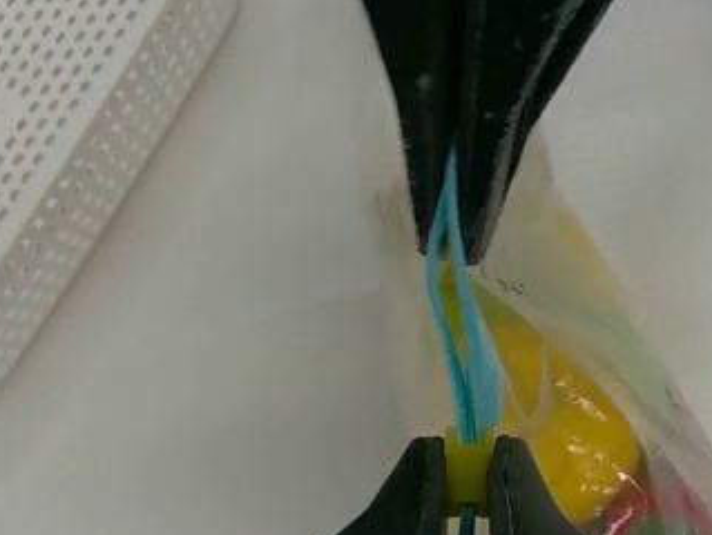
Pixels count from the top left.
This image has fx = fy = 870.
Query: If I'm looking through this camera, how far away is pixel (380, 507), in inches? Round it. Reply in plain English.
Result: The distance from the camera to pixel (380, 507) is 4 inches.
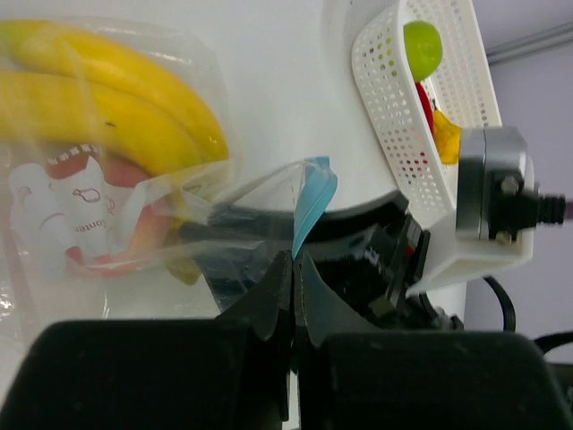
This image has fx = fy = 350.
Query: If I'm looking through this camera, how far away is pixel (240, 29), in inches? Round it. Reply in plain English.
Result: The distance from the camera to pixel (240, 29) is 13 inches.
